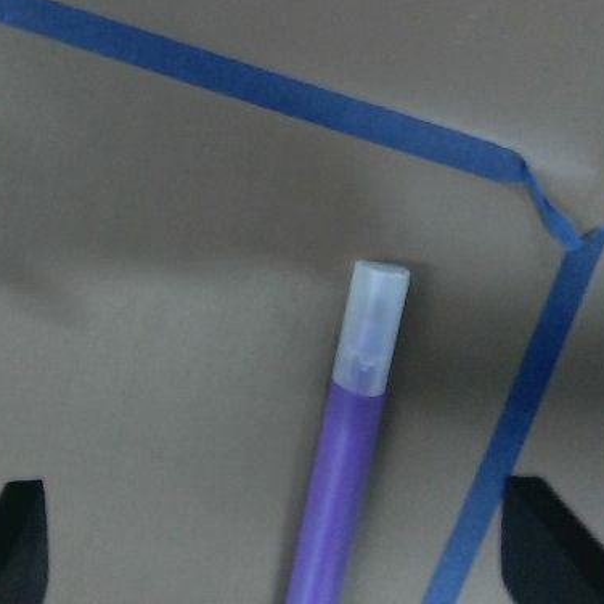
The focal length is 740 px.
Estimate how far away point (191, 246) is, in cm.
21.2
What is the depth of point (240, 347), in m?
0.218
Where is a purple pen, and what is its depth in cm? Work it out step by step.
Location: (378, 286)
Endpoints: (322, 430), (375, 441)
Apparent size = sqrt((375 - 322)**2 + (441 - 430)**2) = 54 px
Actual size ~ 1.6 cm
Distance = focal length * actual size / apparent size = 740 * 1.6 / 54 = 21.9 cm
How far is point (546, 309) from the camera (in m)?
0.215
